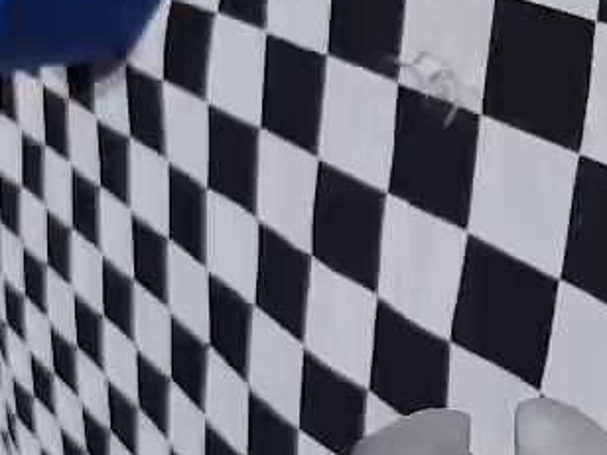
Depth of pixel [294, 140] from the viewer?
8.2 inches
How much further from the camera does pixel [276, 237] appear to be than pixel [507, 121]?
2.3 inches
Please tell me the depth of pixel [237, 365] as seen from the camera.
9.7 inches
